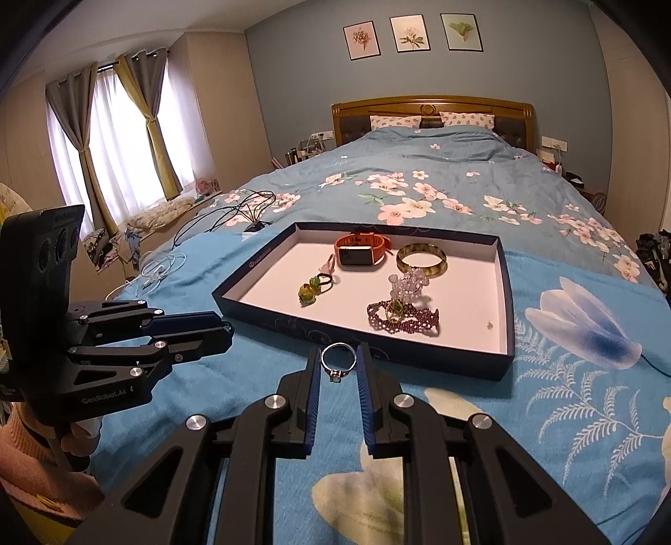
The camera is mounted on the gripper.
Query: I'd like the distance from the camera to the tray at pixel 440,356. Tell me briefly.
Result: Estimated at 0.6 ft.
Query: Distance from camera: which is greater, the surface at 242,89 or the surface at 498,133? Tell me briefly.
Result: Farther: the surface at 242,89
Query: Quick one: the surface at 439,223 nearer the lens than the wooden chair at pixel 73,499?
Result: I can't answer that: there isn't a wooden chair in the photo.
